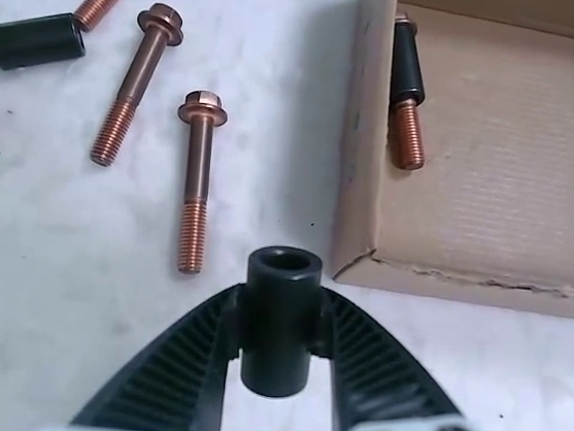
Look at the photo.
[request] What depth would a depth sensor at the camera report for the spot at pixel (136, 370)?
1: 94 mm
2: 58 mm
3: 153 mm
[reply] 1
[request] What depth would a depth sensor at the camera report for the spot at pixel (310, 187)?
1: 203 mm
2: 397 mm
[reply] 1
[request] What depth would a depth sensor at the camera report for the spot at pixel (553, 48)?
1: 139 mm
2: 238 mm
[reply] 2
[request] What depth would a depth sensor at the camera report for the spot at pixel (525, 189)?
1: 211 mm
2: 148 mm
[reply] 1
